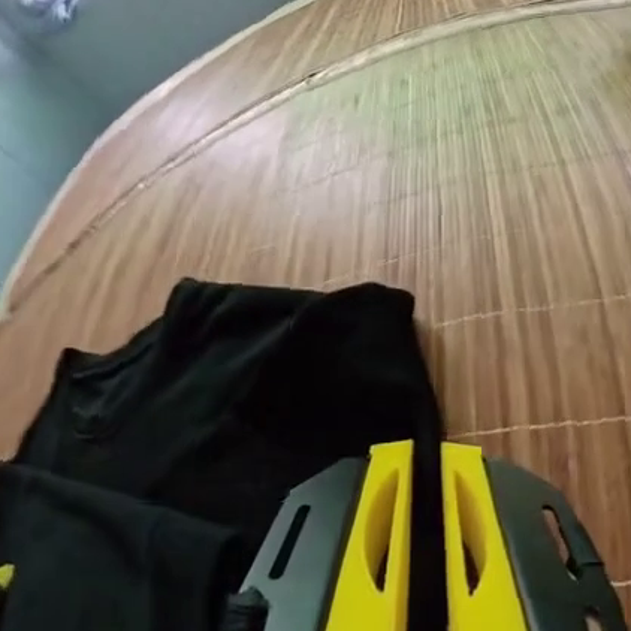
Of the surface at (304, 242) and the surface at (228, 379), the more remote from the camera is the surface at (304, 242).
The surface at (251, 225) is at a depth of 617mm.
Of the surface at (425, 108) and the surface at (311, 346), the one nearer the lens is the surface at (311, 346).
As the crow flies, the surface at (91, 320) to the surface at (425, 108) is 700mm.
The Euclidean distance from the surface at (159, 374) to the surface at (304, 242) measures 240mm.
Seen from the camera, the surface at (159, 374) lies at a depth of 533mm.
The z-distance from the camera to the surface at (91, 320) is 830mm.
